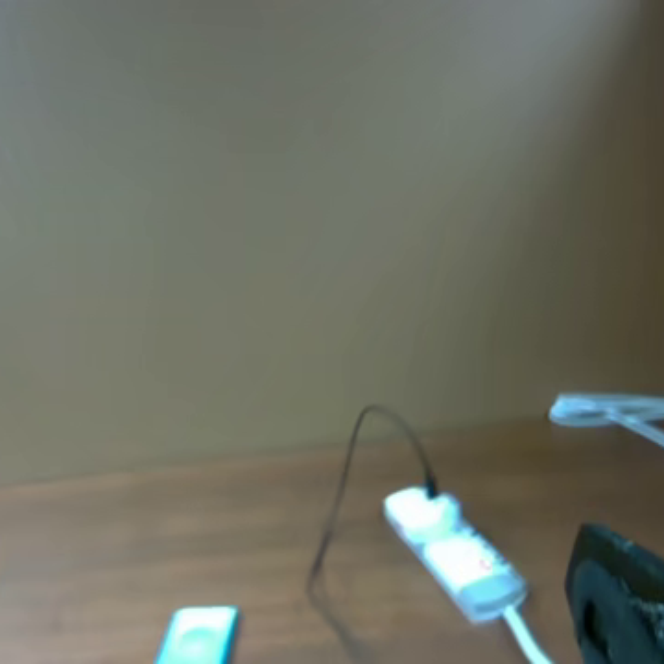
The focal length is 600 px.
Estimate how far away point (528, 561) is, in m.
0.657
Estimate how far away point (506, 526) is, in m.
0.715
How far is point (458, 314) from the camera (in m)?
0.899
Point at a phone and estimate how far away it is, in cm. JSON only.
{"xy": [201, 629], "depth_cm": 63.1}
